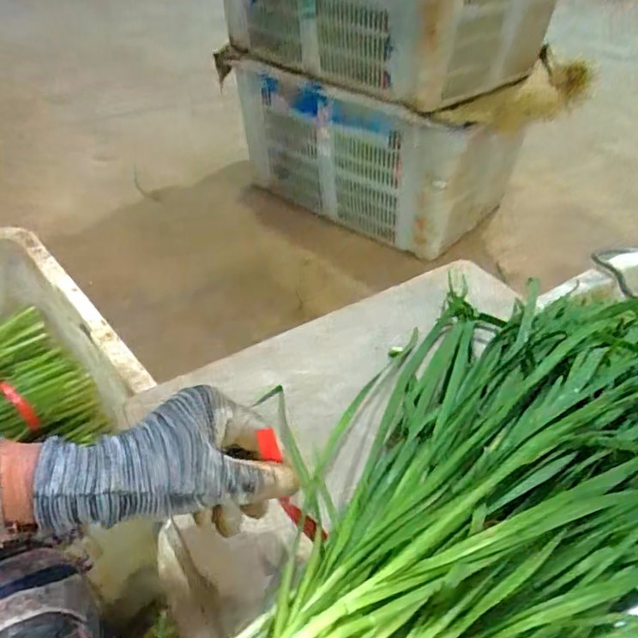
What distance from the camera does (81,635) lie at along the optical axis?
31.6 centimetres

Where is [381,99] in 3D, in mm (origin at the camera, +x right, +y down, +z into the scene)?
(126, -445, 1111)

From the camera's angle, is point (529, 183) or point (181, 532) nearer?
point (181, 532)

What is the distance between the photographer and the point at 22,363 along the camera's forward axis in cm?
75.6

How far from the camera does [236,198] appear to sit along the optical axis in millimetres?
1580

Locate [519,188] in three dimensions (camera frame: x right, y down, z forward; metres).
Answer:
(0.565, -0.369, 1.543)

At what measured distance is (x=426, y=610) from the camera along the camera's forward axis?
28.2cm

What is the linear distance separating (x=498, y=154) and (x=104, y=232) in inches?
39.99

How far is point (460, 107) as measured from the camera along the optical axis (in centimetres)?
106.3

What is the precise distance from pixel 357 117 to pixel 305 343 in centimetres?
81.6

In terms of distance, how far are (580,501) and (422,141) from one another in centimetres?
91.7

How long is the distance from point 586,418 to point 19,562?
14.26 inches

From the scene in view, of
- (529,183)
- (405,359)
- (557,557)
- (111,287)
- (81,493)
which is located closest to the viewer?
(81,493)

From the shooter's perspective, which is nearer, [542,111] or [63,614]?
[63,614]

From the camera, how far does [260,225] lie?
1.487 meters

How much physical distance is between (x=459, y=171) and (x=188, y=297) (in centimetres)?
64.9

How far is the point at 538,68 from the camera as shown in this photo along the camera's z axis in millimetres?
1216

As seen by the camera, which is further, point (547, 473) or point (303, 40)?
point (303, 40)

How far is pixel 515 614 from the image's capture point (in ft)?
1.012

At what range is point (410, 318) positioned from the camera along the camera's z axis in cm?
57.1

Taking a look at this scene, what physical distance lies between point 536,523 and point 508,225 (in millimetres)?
1281

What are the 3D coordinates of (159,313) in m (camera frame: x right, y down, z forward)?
(-0.346, -0.012, 1.190)

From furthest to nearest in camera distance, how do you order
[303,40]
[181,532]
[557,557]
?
[303,40] > [181,532] > [557,557]
